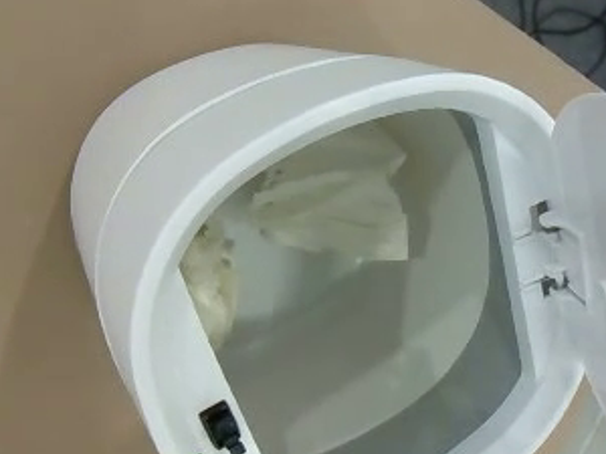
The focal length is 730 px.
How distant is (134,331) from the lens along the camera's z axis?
0.153m

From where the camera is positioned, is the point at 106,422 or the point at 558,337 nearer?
the point at 558,337

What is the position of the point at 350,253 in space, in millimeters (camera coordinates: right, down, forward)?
(20, 11, 319)

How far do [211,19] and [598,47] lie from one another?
142.5 centimetres

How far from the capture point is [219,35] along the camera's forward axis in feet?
0.913

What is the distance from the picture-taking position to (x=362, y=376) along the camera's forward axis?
0.286 meters

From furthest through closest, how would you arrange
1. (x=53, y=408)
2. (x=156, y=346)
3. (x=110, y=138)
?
1. (x=53, y=408)
2. (x=110, y=138)
3. (x=156, y=346)

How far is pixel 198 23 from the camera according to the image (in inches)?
10.77

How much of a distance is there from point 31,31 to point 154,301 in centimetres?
14.3

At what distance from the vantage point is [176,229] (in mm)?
150

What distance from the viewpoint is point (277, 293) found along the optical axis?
0.315m

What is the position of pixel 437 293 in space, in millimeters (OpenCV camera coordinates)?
(50, 25, 274)

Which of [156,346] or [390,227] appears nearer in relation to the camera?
[156,346]

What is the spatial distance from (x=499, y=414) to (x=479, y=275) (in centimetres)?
5.5

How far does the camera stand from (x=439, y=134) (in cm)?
24.2

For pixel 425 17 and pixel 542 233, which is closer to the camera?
pixel 542 233

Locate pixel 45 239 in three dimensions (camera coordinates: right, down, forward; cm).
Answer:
(-10.0, 0.4, 27.3)

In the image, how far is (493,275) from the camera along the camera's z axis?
0.246 m

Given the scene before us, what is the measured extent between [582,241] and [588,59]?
145.9 cm

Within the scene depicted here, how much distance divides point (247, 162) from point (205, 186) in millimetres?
10

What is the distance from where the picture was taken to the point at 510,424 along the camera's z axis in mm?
214

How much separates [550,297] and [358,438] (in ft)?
0.283

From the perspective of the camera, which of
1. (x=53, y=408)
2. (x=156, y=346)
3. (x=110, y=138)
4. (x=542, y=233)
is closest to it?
(x=156, y=346)
